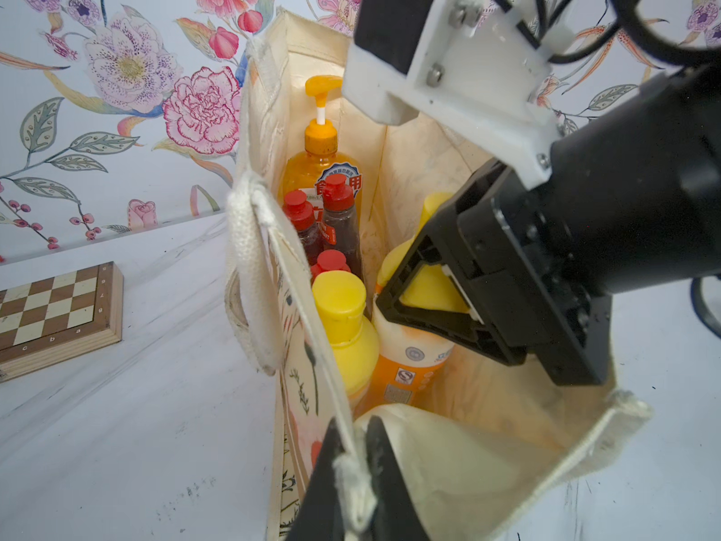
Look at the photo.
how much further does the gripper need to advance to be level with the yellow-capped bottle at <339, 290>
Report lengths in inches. 2.5 in
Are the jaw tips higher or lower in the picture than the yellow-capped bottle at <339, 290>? lower
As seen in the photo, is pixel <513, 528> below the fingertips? yes
